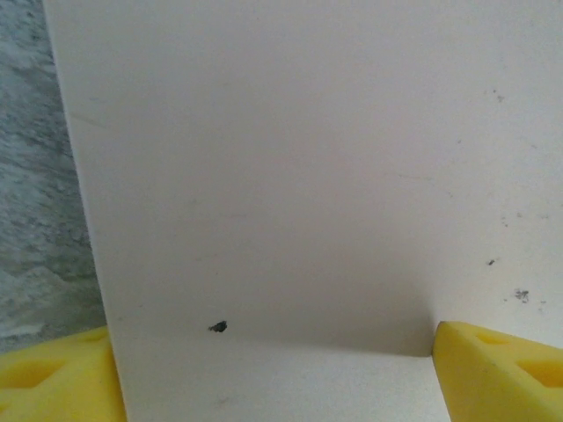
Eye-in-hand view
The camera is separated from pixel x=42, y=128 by 78 millimetres.
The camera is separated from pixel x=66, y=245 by 85 millimetres.
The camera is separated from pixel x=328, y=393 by 93 millimetres.
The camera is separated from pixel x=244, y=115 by 82 millimetres.
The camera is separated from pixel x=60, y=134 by 80 millimetres.
